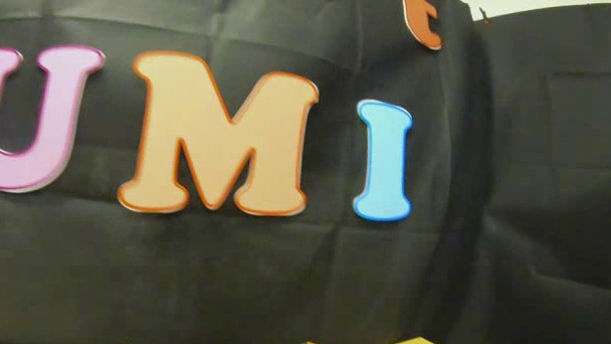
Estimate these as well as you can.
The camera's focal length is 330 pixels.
How far is point x=14, y=252 from where the picture was taken? Measure in m. Round it.
=> 0.33m
Give me the depth of point x=63, y=316. Measure in m. Round it.
=> 0.35m
distance from camera to point x=341, y=294? Measure in m. Round it.
=> 0.61m
Which lies at a shorter distance from the camera: point x=372, y=165 or point x=79, y=54?
=> point x=79, y=54
From where this photo was taken, how far away is point x=26, y=70? Measure in m. Round it.
=> 0.37m
depth from camera for point x=438, y=342
Measure in m. Round it.
=> 0.74m
Quick check: how far is point x=79, y=54 from point x=14, y=252? Measure in m. Round it.
=> 0.40m
